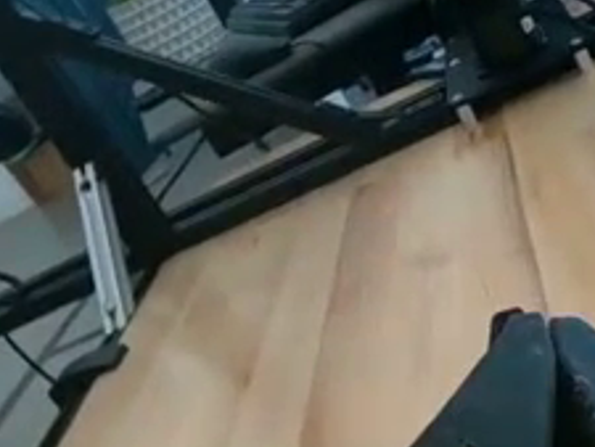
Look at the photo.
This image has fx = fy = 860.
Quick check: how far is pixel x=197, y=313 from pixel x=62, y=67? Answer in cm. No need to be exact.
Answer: A string stretched from pixel x=197, y=313 to pixel x=62, y=67 would measure 25 centimeters.
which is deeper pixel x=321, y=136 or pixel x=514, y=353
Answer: Looking at pixel x=321, y=136 and pixel x=514, y=353, the one further back is pixel x=321, y=136.
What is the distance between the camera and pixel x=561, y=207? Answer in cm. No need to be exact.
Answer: By my estimate, pixel x=561, y=207 is 50 centimeters from the camera.
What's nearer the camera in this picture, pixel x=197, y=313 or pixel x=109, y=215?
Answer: In the depth comparison of pixel x=197, y=313 and pixel x=109, y=215, the closer one is pixel x=197, y=313.
